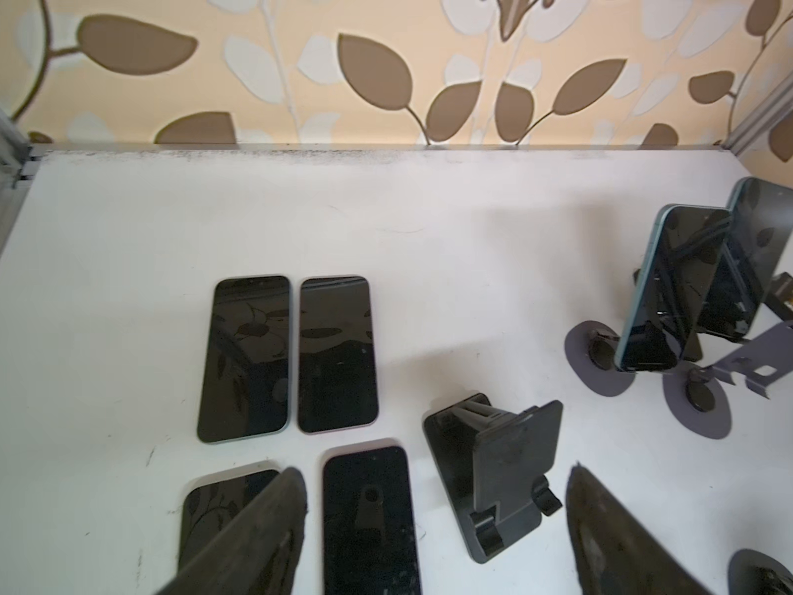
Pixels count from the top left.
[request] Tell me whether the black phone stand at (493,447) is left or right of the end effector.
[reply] Right.
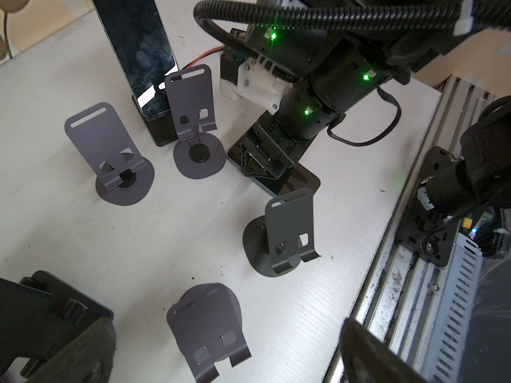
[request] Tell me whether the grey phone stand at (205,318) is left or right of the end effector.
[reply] Left.
